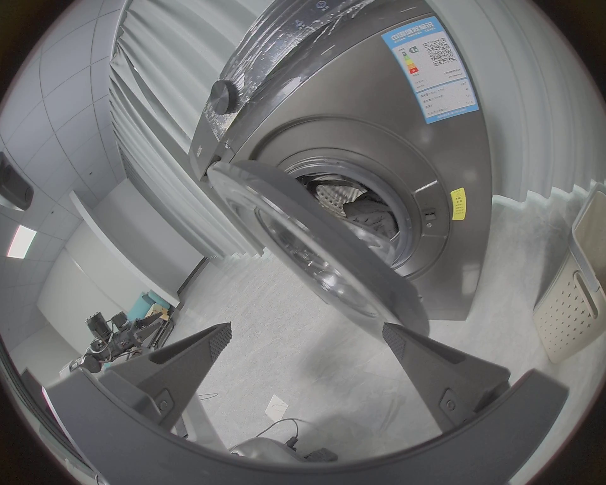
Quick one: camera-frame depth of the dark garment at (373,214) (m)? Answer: Measured from the camera, the dark garment at (373,214) is 0.415 m away.
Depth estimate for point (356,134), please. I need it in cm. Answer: The camera sees point (356,134) at a depth of 18.7 cm.
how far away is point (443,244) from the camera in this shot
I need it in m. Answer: Point (443,244) lies at roughly 0.235 m from the camera.
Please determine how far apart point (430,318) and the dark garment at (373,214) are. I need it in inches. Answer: The distance of point (430,318) from the dark garment at (373,214) is about 16.2 in.
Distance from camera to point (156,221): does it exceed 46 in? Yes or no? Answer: Yes
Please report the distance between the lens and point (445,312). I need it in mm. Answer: Along the camera's viewing axis, point (445,312) is 372 mm out.
